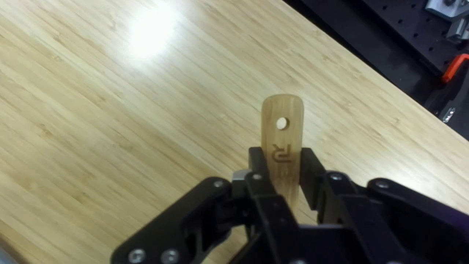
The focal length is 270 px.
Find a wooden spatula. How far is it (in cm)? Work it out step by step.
Location: (282, 106)
Opposite edges: (263, 152), (300, 154)
Size in pixels = sqrt((300 - 263)^2 + (154 - 152)^2) = 37 px
True size ≈ 2.2 cm
Distance from the camera = focal length * true size / size in pixels = 270 * 2.2 / 37 = 16.1 cm
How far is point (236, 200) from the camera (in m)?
0.118
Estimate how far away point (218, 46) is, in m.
0.231
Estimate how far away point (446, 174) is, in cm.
24.4
